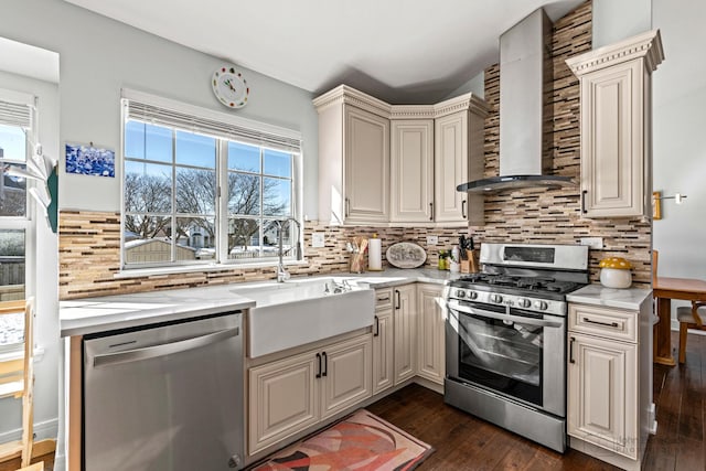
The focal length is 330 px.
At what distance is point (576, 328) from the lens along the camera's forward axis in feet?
6.34

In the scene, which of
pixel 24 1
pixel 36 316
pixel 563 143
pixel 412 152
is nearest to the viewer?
pixel 24 1

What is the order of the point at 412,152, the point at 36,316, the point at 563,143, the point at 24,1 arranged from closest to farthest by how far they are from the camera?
the point at 24,1 → the point at 36,316 → the point at 563,143 → the point at 412,152

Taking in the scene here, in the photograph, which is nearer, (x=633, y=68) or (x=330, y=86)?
(x=633, y=68)

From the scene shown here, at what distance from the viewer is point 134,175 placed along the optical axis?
2.05m

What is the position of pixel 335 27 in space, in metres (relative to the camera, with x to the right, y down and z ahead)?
(-0.12, -1.43, 2.29)

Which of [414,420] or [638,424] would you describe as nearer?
[638,424]

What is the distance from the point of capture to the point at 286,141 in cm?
269

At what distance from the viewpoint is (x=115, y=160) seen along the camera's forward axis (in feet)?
6.29

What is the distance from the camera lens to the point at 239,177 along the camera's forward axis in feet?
8.29

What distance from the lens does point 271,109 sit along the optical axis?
260 centimetres

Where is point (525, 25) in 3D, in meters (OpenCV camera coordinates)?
(1.33, -1.62, 2.57)

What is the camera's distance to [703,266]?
414cm

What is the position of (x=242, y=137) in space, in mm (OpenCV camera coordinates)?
(-805, -713, 2422)

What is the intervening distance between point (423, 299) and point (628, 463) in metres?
1.47

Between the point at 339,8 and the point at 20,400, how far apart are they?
10.1ft

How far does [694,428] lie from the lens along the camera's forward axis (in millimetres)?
2156

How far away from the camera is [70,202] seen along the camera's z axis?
5.82 feet

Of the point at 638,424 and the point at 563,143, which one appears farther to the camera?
the point at 563,143

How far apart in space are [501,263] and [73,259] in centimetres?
293

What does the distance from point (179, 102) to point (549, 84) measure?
8.89 feet

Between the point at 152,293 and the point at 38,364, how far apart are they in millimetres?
834

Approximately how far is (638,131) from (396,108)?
177 cm
